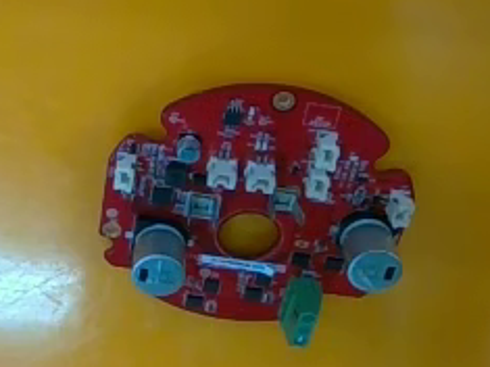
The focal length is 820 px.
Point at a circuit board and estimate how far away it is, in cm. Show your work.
Location: (309, 165)
Edge pixels: (103, 202), (413, 202)
Size in the image = 413 - 103 = 310 px
True size: about 9.2 cm
Distance = focal length * true size / size in the image = 820 * 9.2 / 310 = 24.3 cm
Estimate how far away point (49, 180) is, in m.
0.253
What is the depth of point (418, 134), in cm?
24.5
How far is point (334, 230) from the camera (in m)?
0.247
